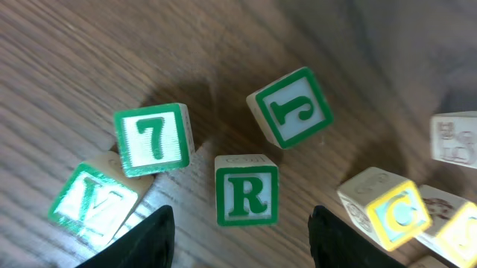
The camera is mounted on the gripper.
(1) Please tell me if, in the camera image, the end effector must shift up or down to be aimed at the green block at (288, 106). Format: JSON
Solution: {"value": "up"}
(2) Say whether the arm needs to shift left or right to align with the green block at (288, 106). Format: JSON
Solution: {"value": "right"}
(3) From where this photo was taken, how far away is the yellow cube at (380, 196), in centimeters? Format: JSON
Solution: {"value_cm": 12.4}
